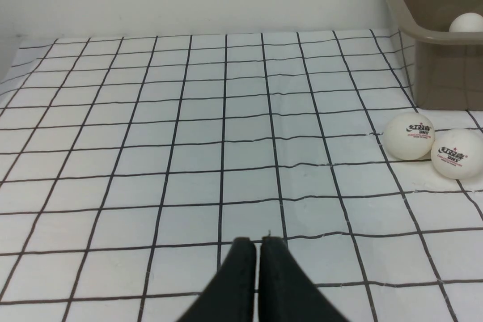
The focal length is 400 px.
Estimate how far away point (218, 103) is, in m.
0.422
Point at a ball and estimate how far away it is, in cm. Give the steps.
Position in the image: (408, 132)
Edges: (399, 159), (418, 113)
Size in pixels = √((418 - 399)² + (159 - 113)²) = 50 px
True size ≈ 3.9 cm
Depth = focal length × true size / size in pixels = 400 × 3.9 / 50 = 31.2 cm
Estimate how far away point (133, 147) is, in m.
0.371
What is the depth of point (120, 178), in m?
0.340
